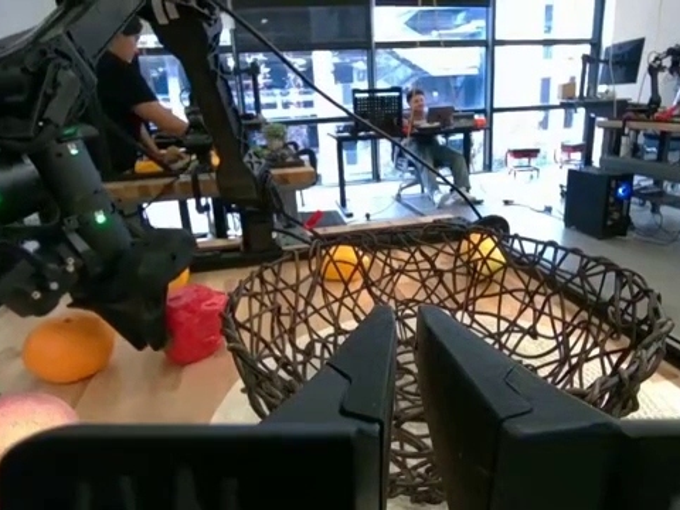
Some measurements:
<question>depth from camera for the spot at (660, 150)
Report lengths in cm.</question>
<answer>349.7 cm.</answer>
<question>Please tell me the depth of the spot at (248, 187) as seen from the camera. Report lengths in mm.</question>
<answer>690 mm.</answer>
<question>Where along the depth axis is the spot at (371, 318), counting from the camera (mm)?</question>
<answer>98 mm.</answer>
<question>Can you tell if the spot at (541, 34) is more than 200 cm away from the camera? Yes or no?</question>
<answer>Yes.</answer>
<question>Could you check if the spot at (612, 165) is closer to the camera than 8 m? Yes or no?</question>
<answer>Yes.</answer>
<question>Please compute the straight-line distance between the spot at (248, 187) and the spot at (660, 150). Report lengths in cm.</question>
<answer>395.2 cm.</answer>
